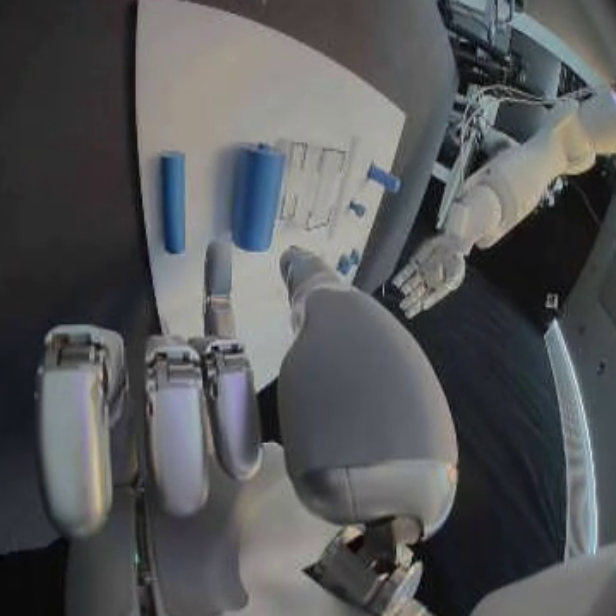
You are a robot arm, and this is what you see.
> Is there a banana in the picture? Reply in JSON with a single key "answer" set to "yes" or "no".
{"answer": "no"}
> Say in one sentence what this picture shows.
A grey robot hand reaches toward blue cylindrical pieces on a white board, with a second robot hand off to the right.
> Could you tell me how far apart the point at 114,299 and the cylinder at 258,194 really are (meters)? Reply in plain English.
The distance is about 0.115 metres.
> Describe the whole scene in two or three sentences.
A large robot hand with grey and silvery fingers fills the lower part of the view, over a white board holding blue cylinders of various sizes and some black outlines. Another pale robot arm with an open hand is on the right. Behind it are metal equipment and cables, and the surroundings are mostly dark.
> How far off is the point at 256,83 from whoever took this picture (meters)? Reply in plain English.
About 0.129 metres from the camera.
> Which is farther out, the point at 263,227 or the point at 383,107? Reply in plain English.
The point at 383,107, by depth.
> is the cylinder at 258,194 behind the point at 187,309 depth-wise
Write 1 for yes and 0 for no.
0
